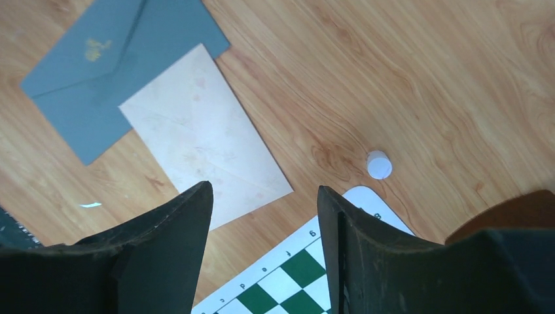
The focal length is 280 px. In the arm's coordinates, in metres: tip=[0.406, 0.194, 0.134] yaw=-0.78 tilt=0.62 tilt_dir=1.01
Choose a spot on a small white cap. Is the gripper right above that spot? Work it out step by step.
Small white cap: pixel (380, 167)
Where the gripper would land: (288, 139)
Offset right in the image ≈ 0.079 m
Offset up in the image ≈ -0.016 m
Image right, in the arm's axes = (cos(yaw), sin(yaw)) = (cos(-0.78), sin(-0.78)) = (0.711, -0.703)
Image up, in the arm's axes = (-sin(yaw), cos(yaw)) = (0.703, 0.711)
Move = offset right · image right + offset up · image up = 0.079 · (0.711, -0.703) + (-0.016) · (0.703, 0.711) = (0.045, -0.067) m
Target = tip + move = (0.406, 0.194) + (0.045, -0.067) = (0.451, 0.127) m
Length of the move = √(0.045² + (-0.067)²) = 0.081 m
Lined up (within 0.02 m)? 0.081 ≥ 0.02, so no
